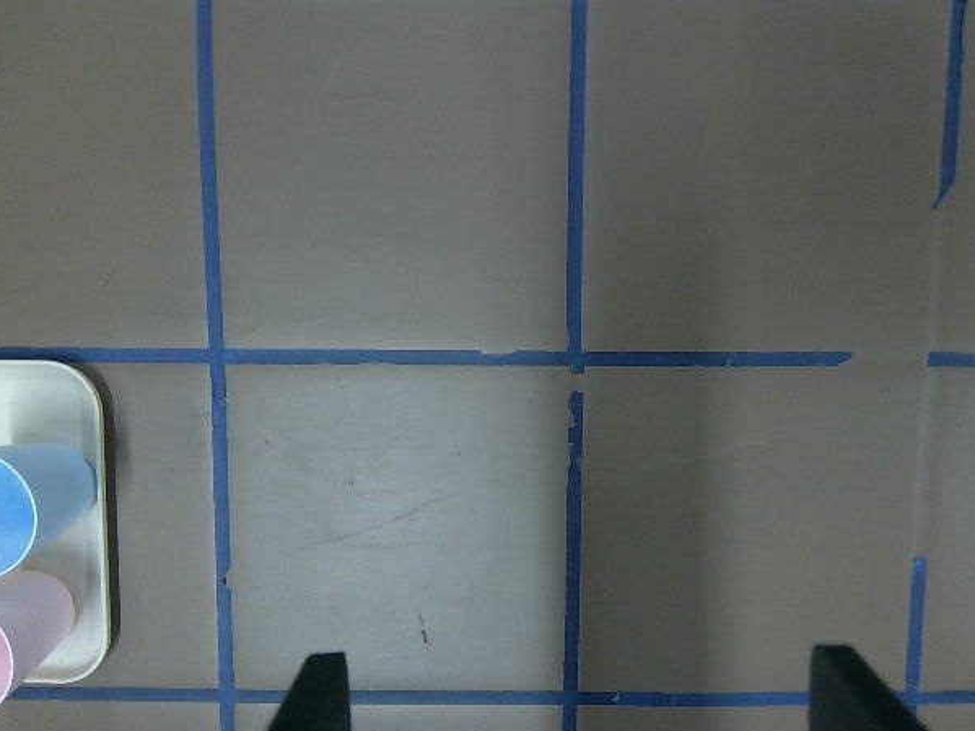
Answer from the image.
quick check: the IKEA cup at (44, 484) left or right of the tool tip Left.
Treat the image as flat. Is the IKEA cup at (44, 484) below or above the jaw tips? Above.
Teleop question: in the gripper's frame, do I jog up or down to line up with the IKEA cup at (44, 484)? Down.
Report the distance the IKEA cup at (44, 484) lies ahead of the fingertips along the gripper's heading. 28.3 centimetres.
